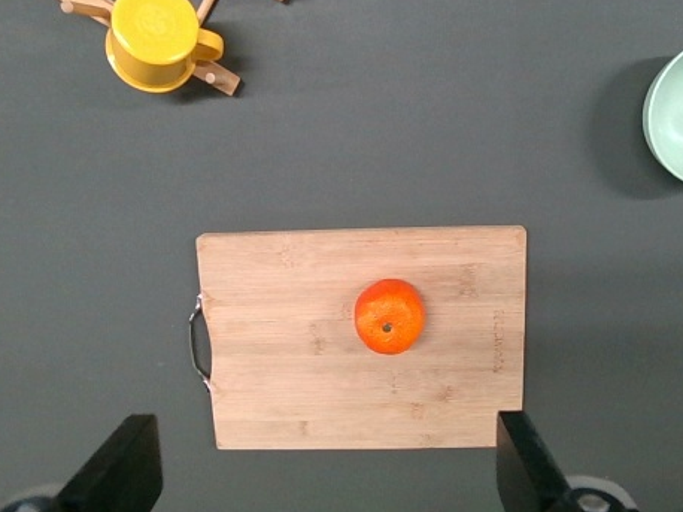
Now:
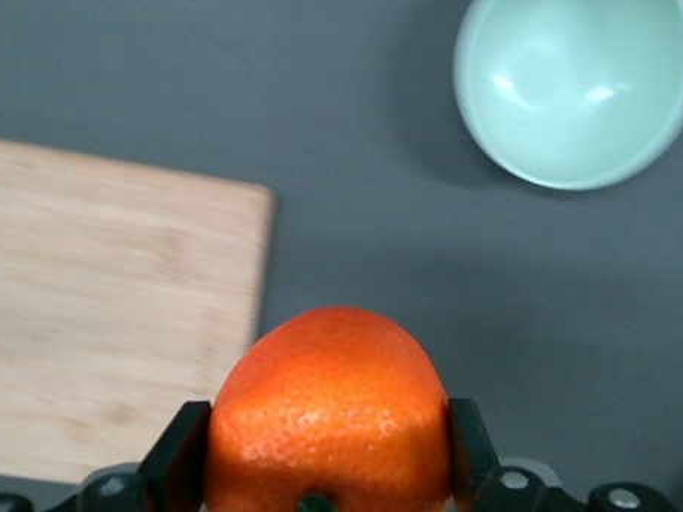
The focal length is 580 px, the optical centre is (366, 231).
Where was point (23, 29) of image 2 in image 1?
[358, 158]
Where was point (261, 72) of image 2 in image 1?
[508, 154]
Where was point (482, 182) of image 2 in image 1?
[663, 195]
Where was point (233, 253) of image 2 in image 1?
[508, 272]
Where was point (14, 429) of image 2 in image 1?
[375, 415]
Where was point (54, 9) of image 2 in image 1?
[376, 143]
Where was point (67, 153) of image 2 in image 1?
[394, 228]
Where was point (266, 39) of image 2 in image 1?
[508, 133]
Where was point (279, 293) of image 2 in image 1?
[537, 294]
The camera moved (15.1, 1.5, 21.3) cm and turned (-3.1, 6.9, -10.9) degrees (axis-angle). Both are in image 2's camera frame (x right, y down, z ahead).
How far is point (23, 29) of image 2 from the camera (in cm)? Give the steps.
In image 1: (358, 158)
Lens distortion: small
Corrected for the turn = (358, 158) rotated by (3.1, -6.9, 10.9) degrees = (305, 118)
Shift in x = 305 - 23 = 282 px
Pixels from centre = 305 - 366 = -61 px
Depth = (focal length · move right - pixels from centre · move ahead) / shift = (580 · 15.1 - (-61) · 21.3) / 282 = (8758 - (-1299.3)) / 282 = 10057.3 / 282 = 35.7 cm
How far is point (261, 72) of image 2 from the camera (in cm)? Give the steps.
In image 1: (508, 154)
Lens distortion: small
Corrected for the turn = (508, 154) rotated by (3.1, -6.9, 10.9) degrees = (452, 145)
Shift in x = 452 - 261 = 191 px
Pixels from centre = 452 - 366 = 86 px
Depth = (focal length · move right - pixels from centre · move ahead) / shift = (580 · 15.1 - 86 · 21.3) / 191 = (8758 - 1831.8) / 191 = 6926.2 / 191 = 36.3 cm
